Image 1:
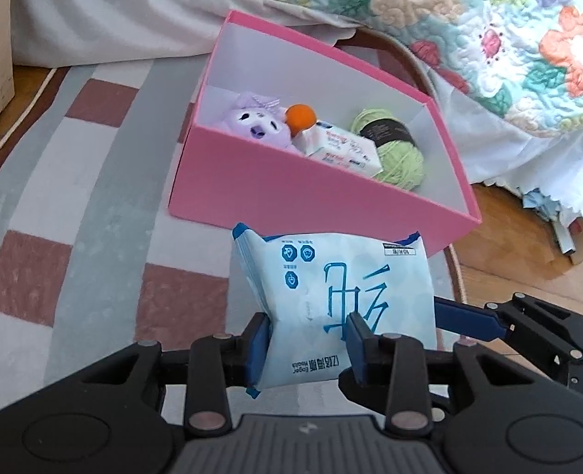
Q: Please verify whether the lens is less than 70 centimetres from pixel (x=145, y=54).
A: Yes.
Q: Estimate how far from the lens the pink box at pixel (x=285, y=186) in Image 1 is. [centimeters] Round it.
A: Around 26 centimetres.
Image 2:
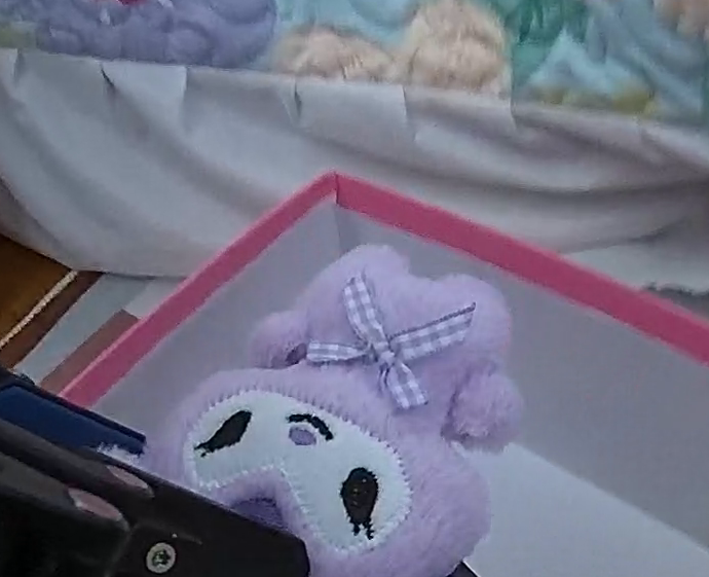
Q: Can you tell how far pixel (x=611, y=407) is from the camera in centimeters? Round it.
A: Around 25 centimetres.
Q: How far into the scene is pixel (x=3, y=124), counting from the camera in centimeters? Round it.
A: Around 38 centimetres.
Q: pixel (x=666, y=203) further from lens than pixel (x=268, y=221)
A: Yes.
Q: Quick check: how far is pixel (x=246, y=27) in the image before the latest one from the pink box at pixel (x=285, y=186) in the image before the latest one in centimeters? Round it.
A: Around 21 centimetres.
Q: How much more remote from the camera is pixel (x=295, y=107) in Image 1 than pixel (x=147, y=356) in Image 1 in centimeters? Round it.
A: Around 30 centimetres.
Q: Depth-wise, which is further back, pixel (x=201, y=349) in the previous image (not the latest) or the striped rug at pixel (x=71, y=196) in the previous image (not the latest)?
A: The striped rug at pixel (x=71, y=196) in the previous image (not the latest).
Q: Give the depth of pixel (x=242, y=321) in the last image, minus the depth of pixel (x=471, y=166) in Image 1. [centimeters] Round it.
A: -24 centimetres.
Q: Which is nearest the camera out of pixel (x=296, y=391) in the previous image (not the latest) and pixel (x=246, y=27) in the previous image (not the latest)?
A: Pixel (x=296, y=391) in the previous image (not the latest).
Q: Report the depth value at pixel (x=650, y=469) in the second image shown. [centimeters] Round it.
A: Around 26 centimetres.
